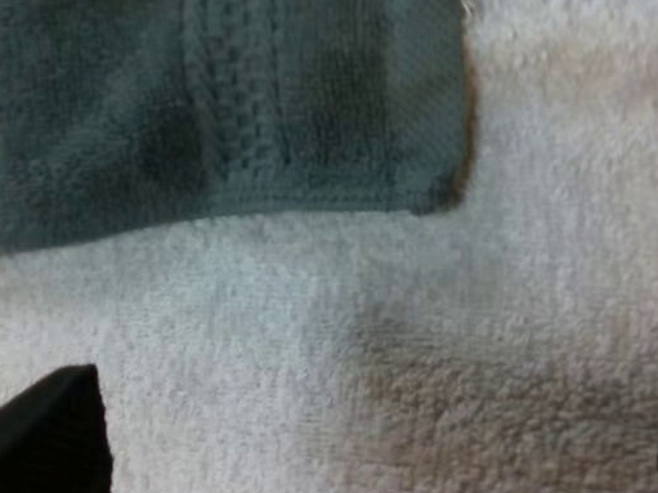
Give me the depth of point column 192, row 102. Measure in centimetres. Looks like 24.5 centimetres.
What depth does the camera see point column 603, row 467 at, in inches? About 8.5 inches.
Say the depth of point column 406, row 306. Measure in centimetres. I'd say 24.1 centimetres.
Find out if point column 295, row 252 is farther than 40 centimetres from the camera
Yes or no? no
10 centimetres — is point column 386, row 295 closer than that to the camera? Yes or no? no
